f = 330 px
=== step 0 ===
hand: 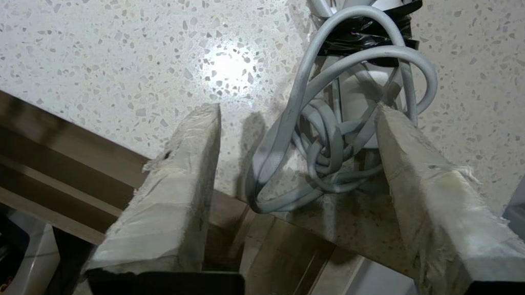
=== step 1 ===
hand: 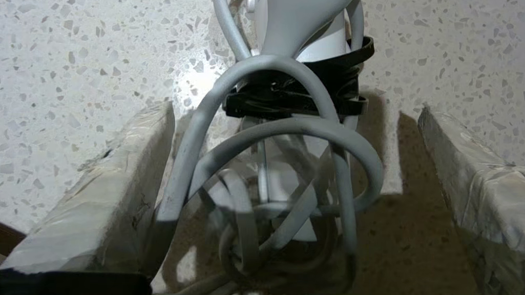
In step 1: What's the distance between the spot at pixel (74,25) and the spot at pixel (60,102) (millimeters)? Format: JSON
{"estimate_mm": 36}

